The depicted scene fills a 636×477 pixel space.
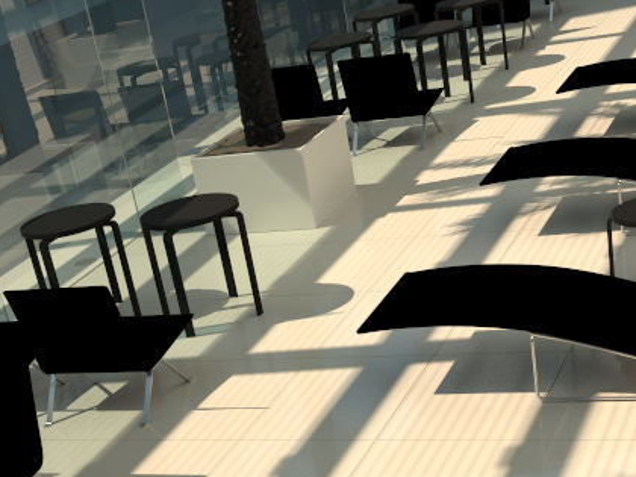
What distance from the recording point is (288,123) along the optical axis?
11913 millimetres

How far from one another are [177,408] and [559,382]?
2.28m

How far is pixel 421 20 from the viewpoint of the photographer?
1734cm

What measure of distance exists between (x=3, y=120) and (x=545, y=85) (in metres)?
6.37

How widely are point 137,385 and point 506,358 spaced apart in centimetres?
236

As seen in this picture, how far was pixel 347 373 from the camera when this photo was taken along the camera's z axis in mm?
8005

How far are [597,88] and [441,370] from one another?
22.3ft

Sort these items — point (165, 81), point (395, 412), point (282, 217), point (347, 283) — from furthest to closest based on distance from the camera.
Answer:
point (165, 81) > point (282, 217) > point (347, 283) > point (395, 412)

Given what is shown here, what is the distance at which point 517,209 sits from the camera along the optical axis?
10.5 meters

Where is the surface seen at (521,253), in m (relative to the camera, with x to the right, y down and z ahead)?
(1.43, 0.11, 9.53)

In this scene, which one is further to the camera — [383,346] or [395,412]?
[383,346]

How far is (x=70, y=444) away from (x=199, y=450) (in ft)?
2.93

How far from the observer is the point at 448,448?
6785 millimetres

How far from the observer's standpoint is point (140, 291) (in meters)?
10.3

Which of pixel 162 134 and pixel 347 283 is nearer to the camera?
pixel 347 283

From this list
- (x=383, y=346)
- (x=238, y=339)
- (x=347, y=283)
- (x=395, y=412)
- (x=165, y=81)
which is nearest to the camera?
(x=395, y=412)

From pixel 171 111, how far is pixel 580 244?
454 cm

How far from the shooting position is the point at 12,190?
10176 mm

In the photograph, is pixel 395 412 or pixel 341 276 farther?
pixel 341 276

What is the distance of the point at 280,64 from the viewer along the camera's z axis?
1404 cm

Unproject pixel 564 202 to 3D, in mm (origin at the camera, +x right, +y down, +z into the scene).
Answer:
(1883, -257, 10493)

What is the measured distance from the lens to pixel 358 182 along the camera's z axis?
39.9 ft

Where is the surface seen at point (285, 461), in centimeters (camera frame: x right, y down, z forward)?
(-17, 116, 699)
